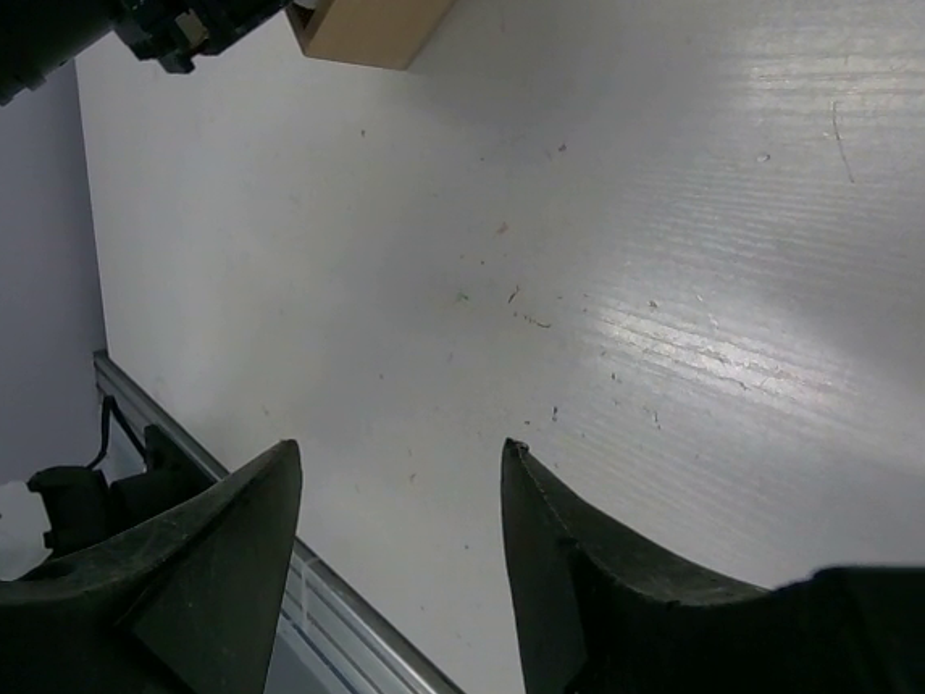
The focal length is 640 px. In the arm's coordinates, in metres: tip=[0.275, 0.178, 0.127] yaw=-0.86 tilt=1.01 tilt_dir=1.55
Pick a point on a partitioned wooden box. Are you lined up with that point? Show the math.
Partitioned wooden box: at (370, 29)
Going straight down, the gripper lands at: (666, 372)
Gap right in the image ≈ -0.120 m
Gap up in the image ≈ 0.124 m
Image right, in the arm's axes = (cos(yaw), sin(yaw)) = (cos(-0.86), sin(-0.86)) = (0.652, -0.758)
Image up, in the arm's axes = (-sin(yaw), cos(yaw)) = (0.758, 0.652)
Move = gap right × image right + gap up × image up = -0.120 × (0.652, -0.758) + 0.124 × (0.758, 0.652) = (0.016, 0.172) m
New position = tip + move = (0.275, 0.178) + (0.016, 0.172) = (0.291, 0.350) m
Distance to move = √(0.016² + 0.172²) = 0.173 m
Lined up (within 0.02 m)? 0.173 ≥ 0.02, so no
